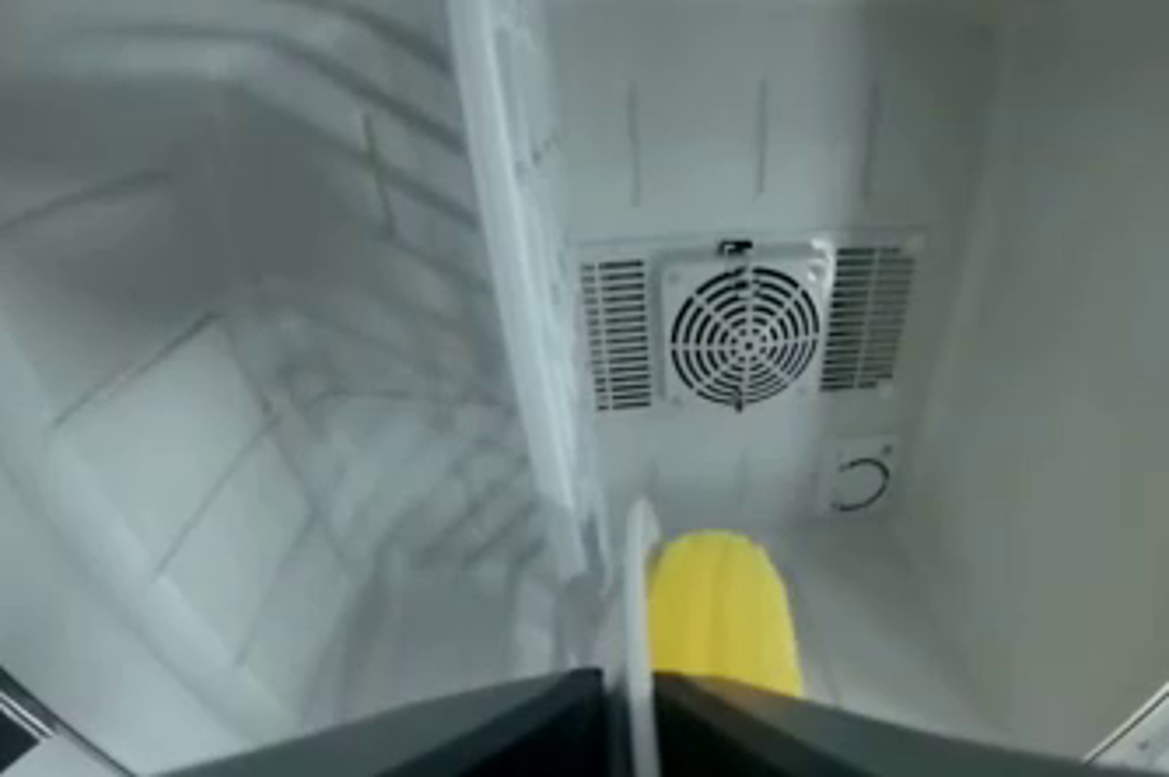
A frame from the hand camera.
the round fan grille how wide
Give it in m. 0.081 m.
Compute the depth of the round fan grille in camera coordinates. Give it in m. 0.263 m.
